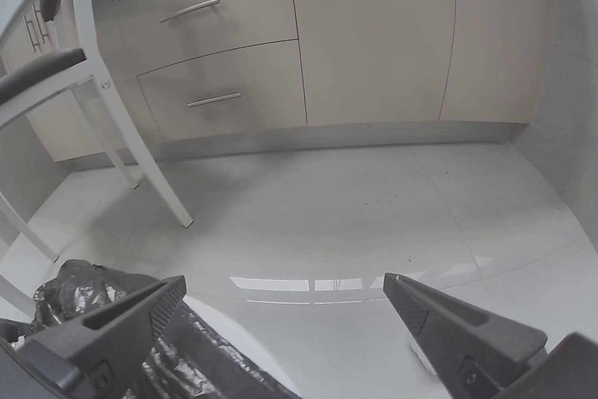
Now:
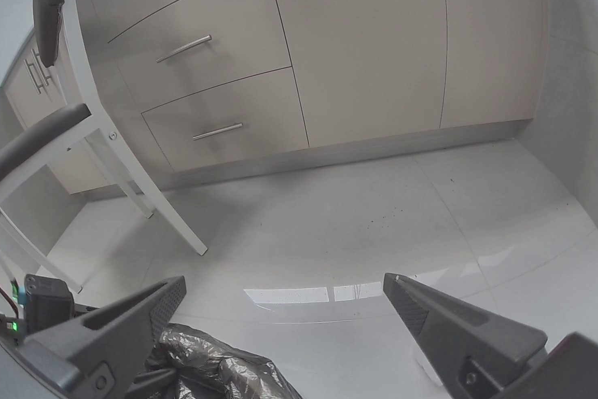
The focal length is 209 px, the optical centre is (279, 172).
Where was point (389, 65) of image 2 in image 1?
[395, 50]
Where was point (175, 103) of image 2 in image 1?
[173, 67]
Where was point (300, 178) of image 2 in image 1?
[294, 158]
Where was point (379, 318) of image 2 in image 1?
[370, 302]
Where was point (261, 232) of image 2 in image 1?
[250, 207]
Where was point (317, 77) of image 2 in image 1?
[322, 53]
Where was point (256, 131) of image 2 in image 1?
[255, 104]
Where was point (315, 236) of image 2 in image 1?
[306, 215]
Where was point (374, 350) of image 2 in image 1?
[365, 335]
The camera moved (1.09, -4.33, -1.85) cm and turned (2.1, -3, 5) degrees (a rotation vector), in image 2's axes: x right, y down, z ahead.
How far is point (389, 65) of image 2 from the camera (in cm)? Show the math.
In image 1: (395, 50)
Lens distortion: too large to triangulate
Depth ≈ 41.4 cm
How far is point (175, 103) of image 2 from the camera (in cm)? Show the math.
In image 1: (173, 67)
Lens distortion: too large to triangulate
Depth ≈ 51.4 cm
